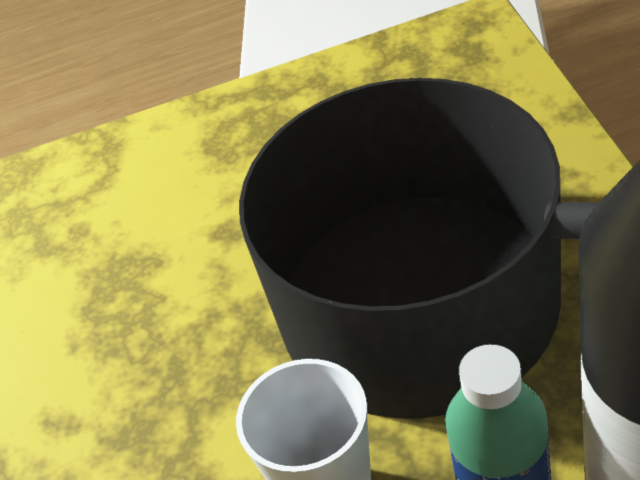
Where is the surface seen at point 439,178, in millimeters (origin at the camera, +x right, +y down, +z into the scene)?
(87, -45, 840)

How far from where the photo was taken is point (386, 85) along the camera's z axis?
2.567 feet

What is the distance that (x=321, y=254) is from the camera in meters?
0.838

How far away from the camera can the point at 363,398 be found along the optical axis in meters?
0.637

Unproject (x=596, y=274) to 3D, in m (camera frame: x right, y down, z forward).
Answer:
(0.116, 0.014, 0.485)

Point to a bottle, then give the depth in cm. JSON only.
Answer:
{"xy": [497, 421], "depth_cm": 57.8}

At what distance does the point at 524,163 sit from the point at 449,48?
235 millimetres

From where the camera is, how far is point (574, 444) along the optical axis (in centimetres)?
70.2

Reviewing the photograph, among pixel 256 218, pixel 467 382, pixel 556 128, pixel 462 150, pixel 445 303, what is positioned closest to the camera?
pixel 467 382

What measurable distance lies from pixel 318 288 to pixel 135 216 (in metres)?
0.177

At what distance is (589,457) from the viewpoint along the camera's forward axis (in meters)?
0.597

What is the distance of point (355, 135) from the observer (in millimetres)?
809

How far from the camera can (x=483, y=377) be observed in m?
0.569

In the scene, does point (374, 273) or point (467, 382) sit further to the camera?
point (374, 273)

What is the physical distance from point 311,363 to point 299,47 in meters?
1.091

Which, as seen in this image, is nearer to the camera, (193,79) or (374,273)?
(374,273)

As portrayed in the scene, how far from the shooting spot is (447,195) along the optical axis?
850mm

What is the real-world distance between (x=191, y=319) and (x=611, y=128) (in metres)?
1.457
